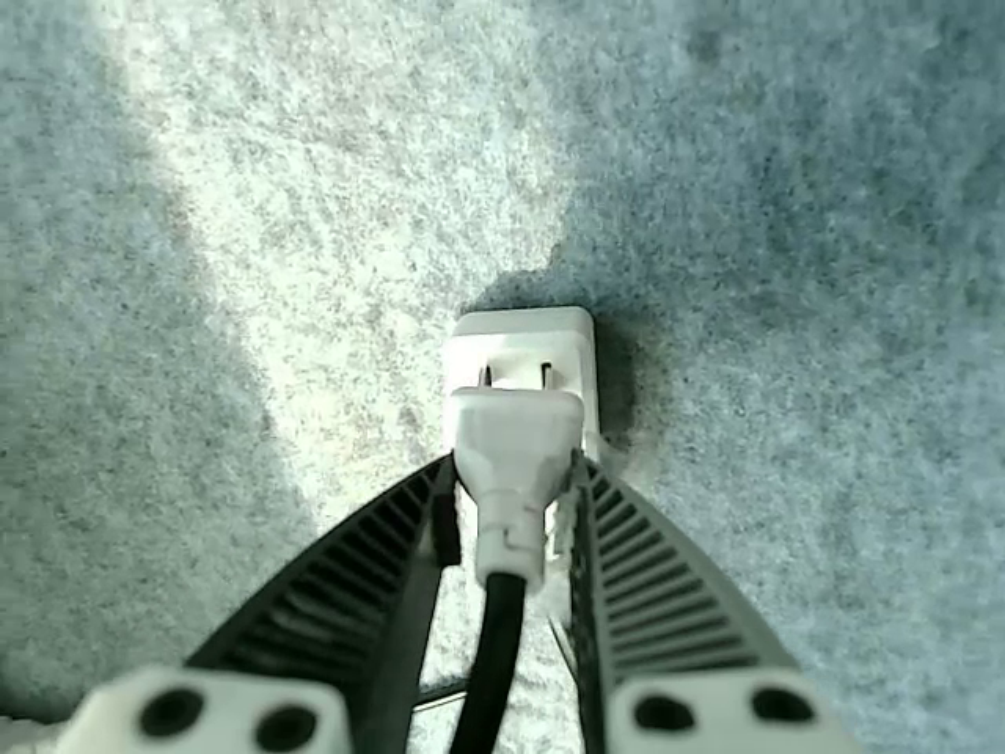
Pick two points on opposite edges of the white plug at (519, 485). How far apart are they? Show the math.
Physical span ≈ 3.2 cm
Edge pixels: (514, 390), (525, 578)
Span in pixels = sqrt((525 - 514)^2 + (578 - 390)^2) = 188 px
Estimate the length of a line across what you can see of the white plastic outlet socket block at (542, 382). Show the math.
Physical span ≈ 3.0 cm
Edge pixels: (446, 382), (595, 382)
Span in pixels = 595 - 446 = 149 px
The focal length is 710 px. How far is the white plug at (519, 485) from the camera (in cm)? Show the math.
Distance = focal length * physical span / span in pixels = 710 * 3.2 / 188 = 12.1 cm
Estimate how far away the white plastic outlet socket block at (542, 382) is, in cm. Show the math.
Distance = focal length * physical span / span in pixels = 710 * 3.0 / 149 = 14.3 cm
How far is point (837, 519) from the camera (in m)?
0.156
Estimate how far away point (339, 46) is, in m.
0.138
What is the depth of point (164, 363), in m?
0.171
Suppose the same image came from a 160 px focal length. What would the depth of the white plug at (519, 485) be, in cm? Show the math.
Distance = focal length * physical span / span in pixels = 160 * 3.2 / 188 = 2.7 cm
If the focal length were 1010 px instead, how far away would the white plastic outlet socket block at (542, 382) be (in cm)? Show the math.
Distance = focal length * physical span / span in pixels = 1010 * 3.0 / 149 = 20.3 cm
